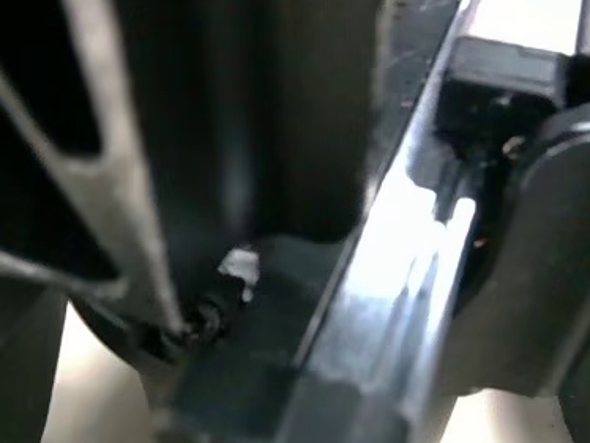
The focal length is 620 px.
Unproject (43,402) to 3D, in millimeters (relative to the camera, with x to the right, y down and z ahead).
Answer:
(-35, 25, 83)

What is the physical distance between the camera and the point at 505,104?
5.6 cm

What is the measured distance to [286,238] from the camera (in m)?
0.056

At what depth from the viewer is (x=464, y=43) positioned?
5.9cm

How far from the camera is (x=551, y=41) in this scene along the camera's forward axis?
2.31 inches

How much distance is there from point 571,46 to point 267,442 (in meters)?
0.046

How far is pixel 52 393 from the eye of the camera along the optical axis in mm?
88

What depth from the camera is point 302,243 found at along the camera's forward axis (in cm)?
5.7

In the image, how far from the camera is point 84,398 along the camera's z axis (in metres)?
0.093

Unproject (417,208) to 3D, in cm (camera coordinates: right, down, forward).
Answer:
(1.1, -0.1, 5.7)

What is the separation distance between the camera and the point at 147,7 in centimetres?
4.1

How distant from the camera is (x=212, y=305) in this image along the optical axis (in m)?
0.055

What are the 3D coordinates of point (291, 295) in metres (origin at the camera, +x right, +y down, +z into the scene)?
(-0.001, 0.007, 0.057)
